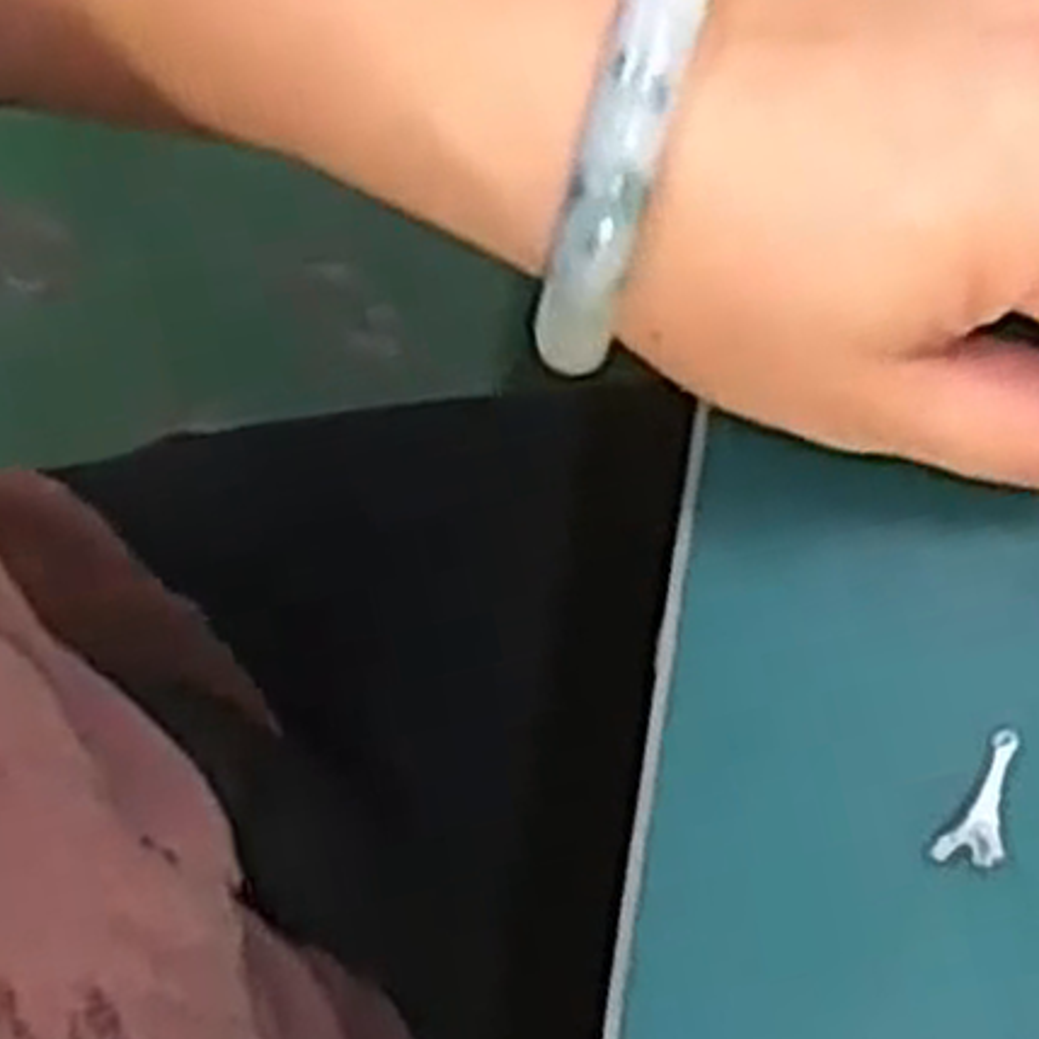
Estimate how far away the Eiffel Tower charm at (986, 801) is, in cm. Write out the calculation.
Opposite edges: (998, 730), (978, 869)
Physical size: about 2.2 cm
Size in the image = sqrt((998 - 978)^2 + (869 - 730)^2) = 140 px
Focal length: about 1910 px
Depth = focal length * physical size / size in the image = 1910 * 2.2 / 140 = 30.0 cm
